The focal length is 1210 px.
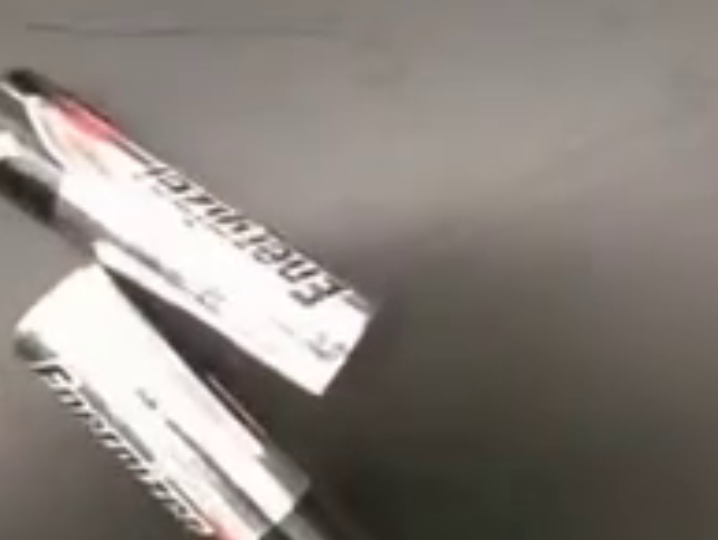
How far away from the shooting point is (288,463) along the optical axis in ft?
0.495

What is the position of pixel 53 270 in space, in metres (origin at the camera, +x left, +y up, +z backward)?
(0.040, 0.000, -0.161)

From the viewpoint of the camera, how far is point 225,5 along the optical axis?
16.3 cm

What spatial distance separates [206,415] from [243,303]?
1.5 cm

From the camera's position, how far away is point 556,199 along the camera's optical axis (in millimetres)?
161

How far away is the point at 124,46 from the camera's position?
0.163 metres

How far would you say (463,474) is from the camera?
0.518 ft

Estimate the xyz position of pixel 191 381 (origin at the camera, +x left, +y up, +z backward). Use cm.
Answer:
(2.1, -1.4, -15.0)

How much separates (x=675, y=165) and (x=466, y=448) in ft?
0.153

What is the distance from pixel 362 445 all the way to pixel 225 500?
0.070 ft

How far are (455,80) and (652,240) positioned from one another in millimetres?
33

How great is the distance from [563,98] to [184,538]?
0.251ft

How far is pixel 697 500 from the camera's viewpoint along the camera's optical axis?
15.7 cm

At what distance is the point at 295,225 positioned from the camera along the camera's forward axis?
16.1 cm

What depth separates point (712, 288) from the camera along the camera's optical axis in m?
0.160

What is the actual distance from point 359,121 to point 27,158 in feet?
0.138

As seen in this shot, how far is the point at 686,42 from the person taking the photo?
0.532 feet

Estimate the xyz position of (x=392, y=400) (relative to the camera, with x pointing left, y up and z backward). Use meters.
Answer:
(-0.004, -0.017, -0.159)
